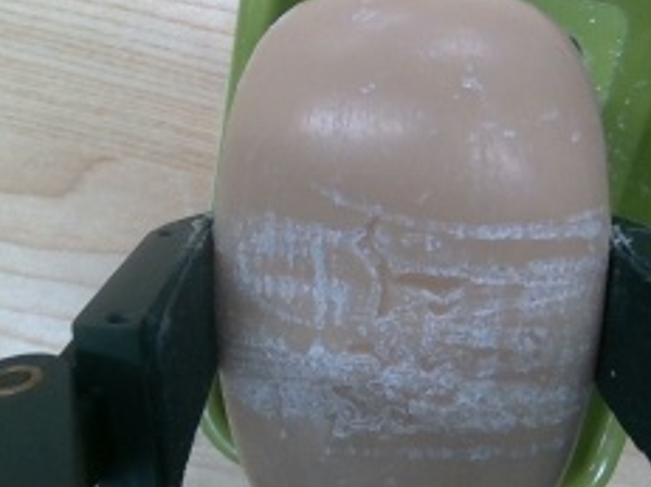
sensor-to-smooth oval beige soap bar @ (410, 282) distance: 7 centimeters
distance the smooth oval beige soap bar @ (410, 282) to the spot at (221, 479): 13 centimeters
direct distance the spot at (528, 387)–the spot at (105, 173): 12 centimeters
the spot at (105, 125) z-depth: 15 centimeters
distance camera to the spot at (105, 173): 16 centimeters
Distance (the spot at (105, 125), the spot at (562, 223)): 12 centimeters
